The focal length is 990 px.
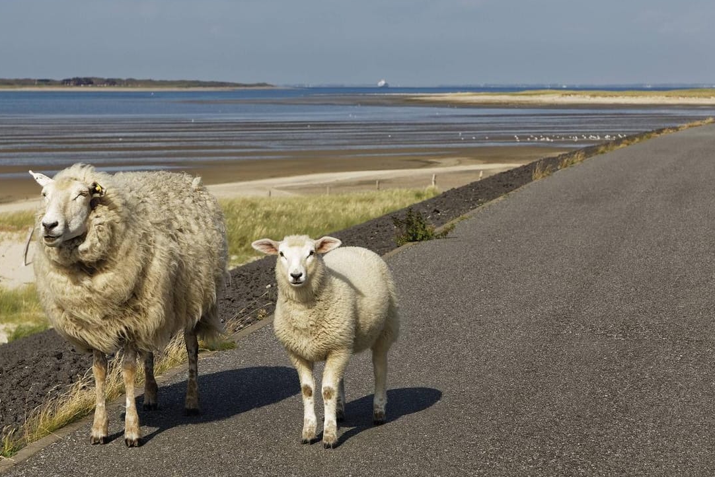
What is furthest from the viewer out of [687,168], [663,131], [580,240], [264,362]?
[663,131]

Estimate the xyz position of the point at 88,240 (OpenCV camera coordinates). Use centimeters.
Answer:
(-205, 2, 767)

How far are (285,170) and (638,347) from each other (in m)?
38.6

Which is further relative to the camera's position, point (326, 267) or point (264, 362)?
point (264, 362)

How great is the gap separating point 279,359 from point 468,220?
34.6 ft

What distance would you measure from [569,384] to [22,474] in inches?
189

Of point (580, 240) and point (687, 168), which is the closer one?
point (580, 240)

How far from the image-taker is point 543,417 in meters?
8.14

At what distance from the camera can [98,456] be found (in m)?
7.69

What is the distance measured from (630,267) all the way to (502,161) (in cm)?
3589

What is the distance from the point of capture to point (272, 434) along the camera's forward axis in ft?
26.2

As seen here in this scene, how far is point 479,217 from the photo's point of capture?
68.5 feet

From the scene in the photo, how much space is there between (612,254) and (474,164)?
33.5m

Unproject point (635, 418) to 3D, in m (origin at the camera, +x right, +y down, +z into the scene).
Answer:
(2.31, 1.50, 8.09)

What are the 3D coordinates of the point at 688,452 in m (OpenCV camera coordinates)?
(2.49, 1.60, 7.27)

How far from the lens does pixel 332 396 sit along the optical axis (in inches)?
297

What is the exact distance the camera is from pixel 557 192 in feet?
81.4

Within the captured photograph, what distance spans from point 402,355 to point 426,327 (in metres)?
1.27

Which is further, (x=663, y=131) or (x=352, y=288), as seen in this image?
(x=663, y=131)

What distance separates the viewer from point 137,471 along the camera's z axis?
7.30 metres

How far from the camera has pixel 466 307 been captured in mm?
12621

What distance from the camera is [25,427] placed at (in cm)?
844

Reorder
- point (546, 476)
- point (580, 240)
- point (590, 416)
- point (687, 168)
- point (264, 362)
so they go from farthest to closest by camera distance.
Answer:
1. point (687, 168)
2. point (580, 240)
3. point (264, 362)
4. point (590, 416)
5. point (546, 476)
